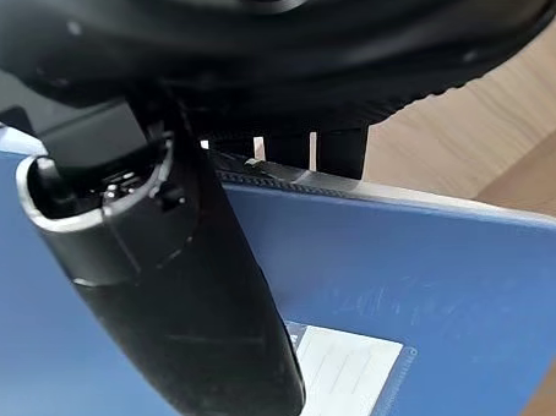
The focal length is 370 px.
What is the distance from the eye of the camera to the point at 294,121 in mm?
73

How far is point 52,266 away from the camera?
99 mm

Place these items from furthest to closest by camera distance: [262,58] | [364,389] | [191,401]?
[364,389], [191,401], [262,58]

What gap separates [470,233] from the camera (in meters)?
0.120

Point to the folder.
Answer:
(439,293)

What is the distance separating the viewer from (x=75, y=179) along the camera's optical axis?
6.0cm

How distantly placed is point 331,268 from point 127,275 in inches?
2.73

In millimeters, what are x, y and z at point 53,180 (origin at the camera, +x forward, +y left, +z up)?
(61, 39, 5)

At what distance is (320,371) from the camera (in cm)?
13.0

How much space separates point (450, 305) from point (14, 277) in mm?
138

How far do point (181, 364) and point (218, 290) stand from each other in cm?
1.8

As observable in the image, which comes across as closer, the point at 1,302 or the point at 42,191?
the point at 42,191

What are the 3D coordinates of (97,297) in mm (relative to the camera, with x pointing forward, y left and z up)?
(64, 33, -16)

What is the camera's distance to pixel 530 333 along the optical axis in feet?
0.424

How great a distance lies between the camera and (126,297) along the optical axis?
2.50 inches

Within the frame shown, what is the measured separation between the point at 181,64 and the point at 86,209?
1.13 inches

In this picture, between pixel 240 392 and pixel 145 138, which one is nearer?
pixel 145 138

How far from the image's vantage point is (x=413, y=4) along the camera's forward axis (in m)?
0.051
